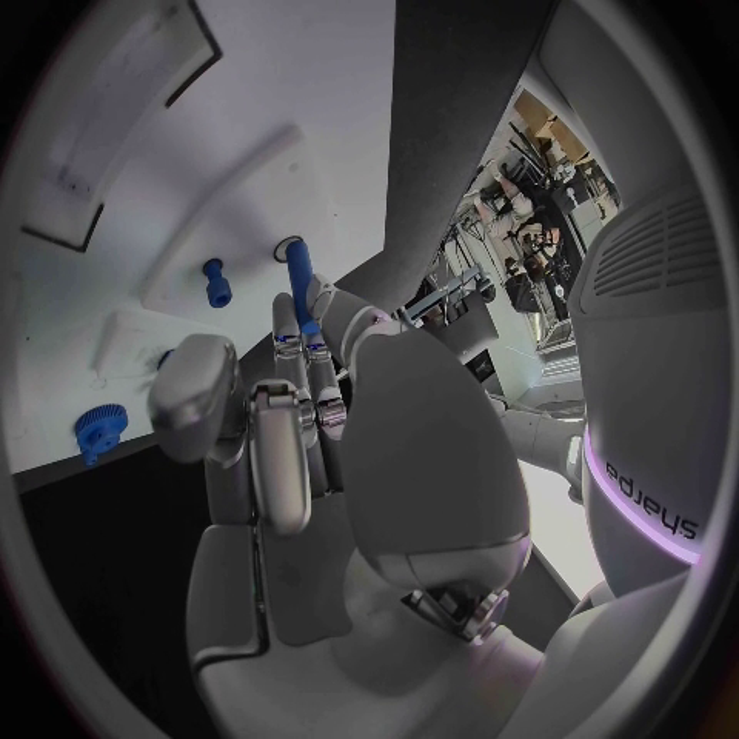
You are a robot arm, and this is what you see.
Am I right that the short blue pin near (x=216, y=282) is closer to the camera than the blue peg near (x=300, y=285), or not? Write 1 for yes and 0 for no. 1
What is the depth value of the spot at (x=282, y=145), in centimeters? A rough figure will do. 7 cm
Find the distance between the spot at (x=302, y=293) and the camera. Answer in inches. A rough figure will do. 5 in
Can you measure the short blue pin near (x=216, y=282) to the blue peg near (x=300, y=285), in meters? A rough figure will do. 0.05 m
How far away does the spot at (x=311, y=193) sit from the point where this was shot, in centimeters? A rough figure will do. 10 cm
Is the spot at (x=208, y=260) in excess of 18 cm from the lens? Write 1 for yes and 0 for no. 0
